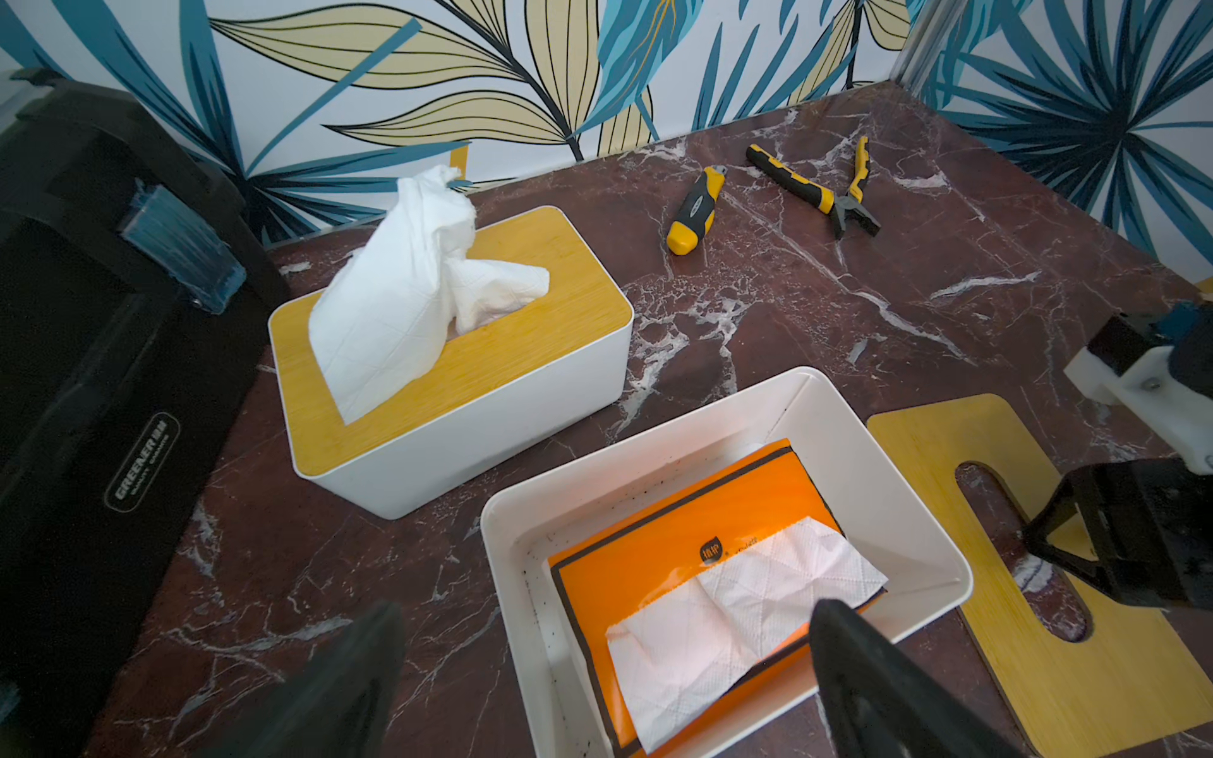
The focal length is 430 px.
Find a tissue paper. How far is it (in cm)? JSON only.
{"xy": [697, 638], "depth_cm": 19.7}
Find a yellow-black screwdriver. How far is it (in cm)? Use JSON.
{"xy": [697, 214], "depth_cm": 43.9}
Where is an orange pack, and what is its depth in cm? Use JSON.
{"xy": [637, 559], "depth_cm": 21.6}
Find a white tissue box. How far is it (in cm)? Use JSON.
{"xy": [520, 377], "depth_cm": 25.5}
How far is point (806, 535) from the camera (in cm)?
22.1
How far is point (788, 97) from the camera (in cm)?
61.2
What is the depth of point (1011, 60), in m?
0.551
